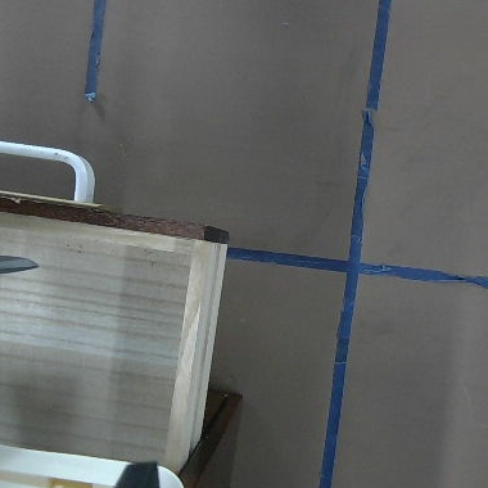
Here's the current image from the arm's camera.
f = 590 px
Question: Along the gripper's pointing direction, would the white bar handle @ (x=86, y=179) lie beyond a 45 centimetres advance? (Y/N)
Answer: N

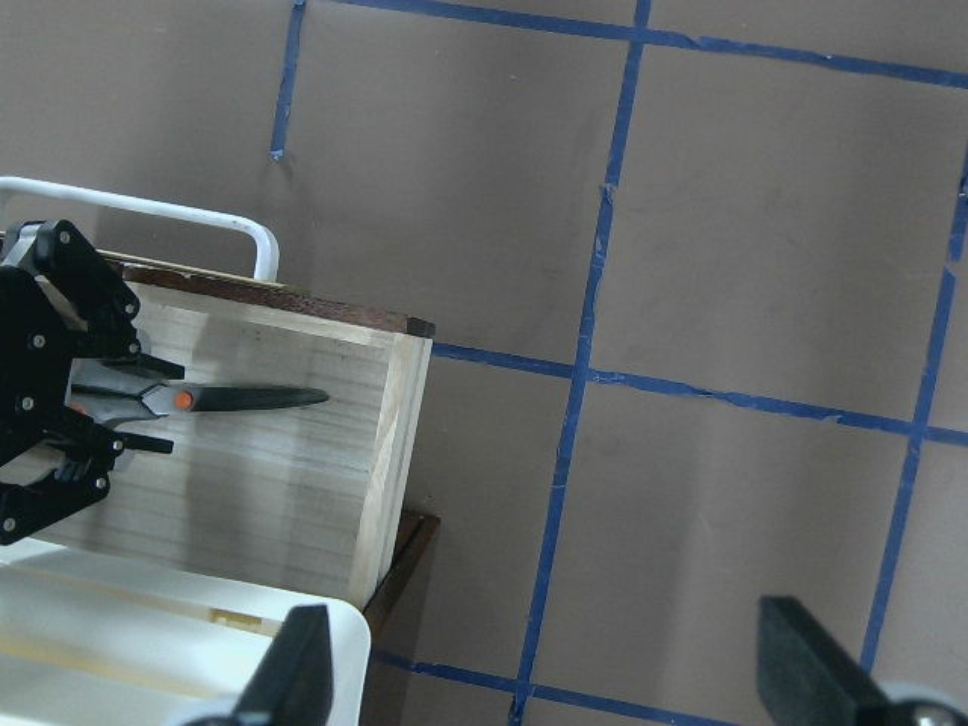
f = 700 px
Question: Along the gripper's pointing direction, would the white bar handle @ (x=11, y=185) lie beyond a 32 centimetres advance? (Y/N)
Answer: N

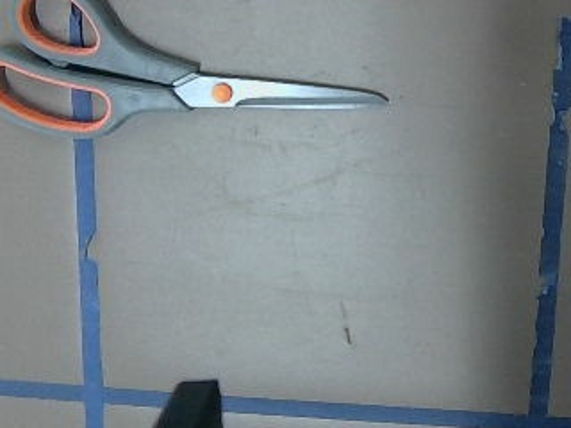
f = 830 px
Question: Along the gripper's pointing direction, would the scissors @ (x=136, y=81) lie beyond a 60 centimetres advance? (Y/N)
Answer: N

